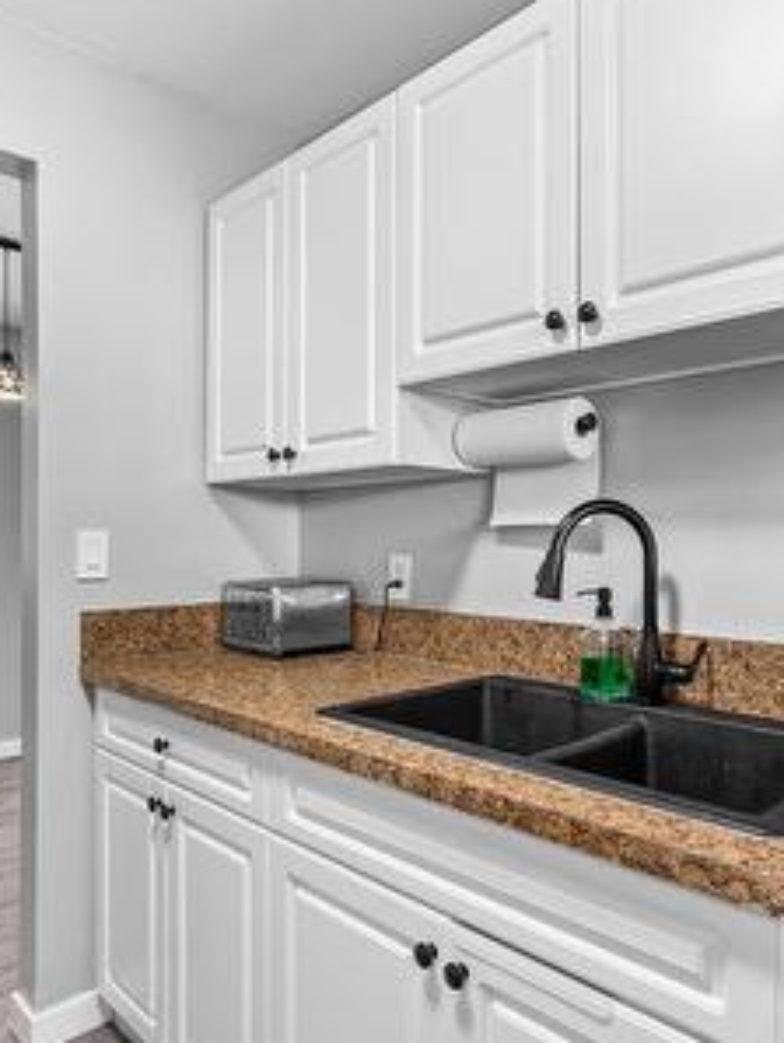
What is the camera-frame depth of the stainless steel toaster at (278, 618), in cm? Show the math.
Edges: (218, 617), (354, 617)
Physical span across the view ≈ 34.8 cm
Apparent span = 354 − 218 = 136 px
Focal length ≈ 800 px
Depth = focal length × physical span / apparent span = 800 × 34.8 / 136 = 204.7 cm
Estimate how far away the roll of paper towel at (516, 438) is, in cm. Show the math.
Edges: (452, 447), (599, 425)
Physical span across the view ≈ 29.5 cm
Apparent span = √((599 − 452)² + (447 − 425)²) = 149 px
Depth = focal length × physical span / apparent span = 800 × 29.5 / 149 = 158.4 cm
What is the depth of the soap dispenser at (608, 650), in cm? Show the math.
Edges: (605, 585), (605, 702)
Physical span across the view ≈ 22.2 cm
Apparent span = 702 − 585 = 117 px
Depth = focal length × physical span / apparent span = 800 × 22.2 / 117 = 151.8 cm
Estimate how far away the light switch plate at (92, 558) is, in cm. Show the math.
Edges: (92, 528), (92, 582)
Physical span across the view ≈ 13.4 cm
Apparent span = 582 − 528 = 54 px
Depth = focal length × physical span / apparent span = 800 × 13.4 / 54 = 198.5 cm
